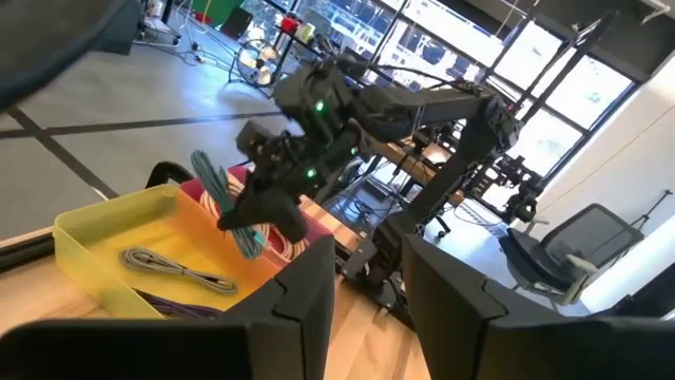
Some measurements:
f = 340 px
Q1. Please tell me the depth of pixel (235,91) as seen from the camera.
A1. 3871 mm

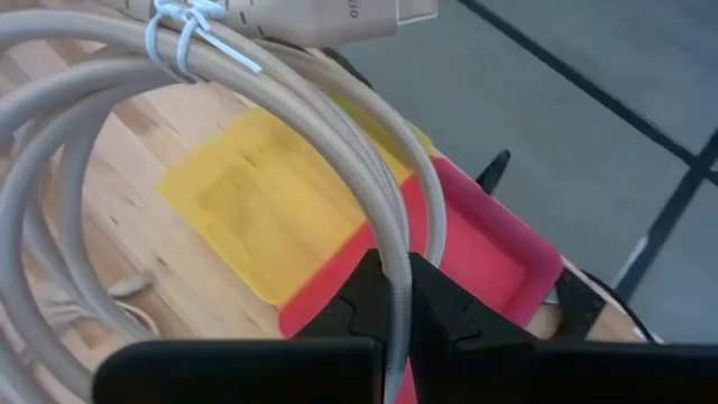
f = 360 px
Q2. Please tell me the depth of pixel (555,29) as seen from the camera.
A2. 1875 mm

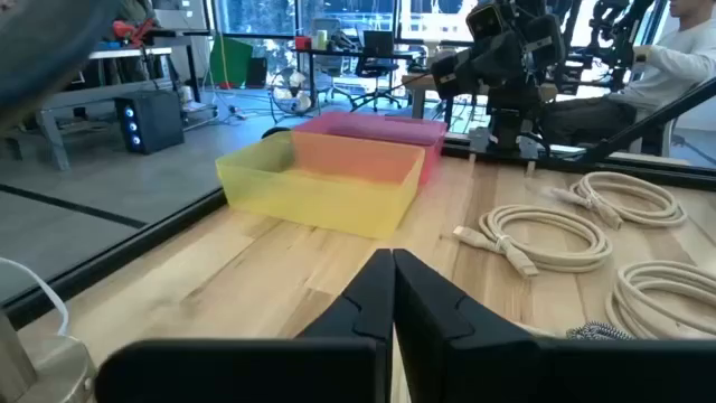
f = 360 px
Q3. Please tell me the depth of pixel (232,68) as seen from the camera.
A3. 4902 mm

